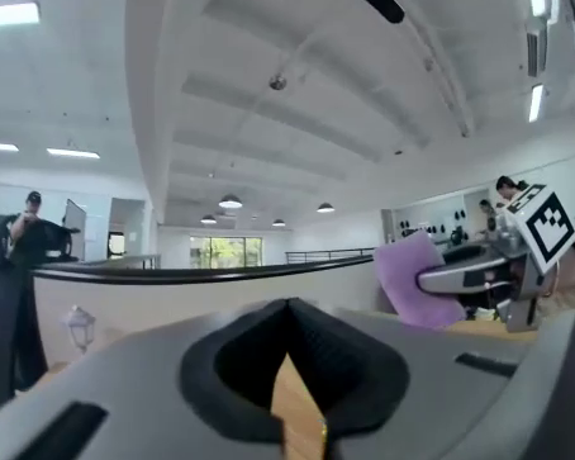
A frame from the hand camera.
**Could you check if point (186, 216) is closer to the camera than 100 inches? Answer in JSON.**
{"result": false}

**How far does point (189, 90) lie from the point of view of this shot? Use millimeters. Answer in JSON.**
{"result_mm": 2383}

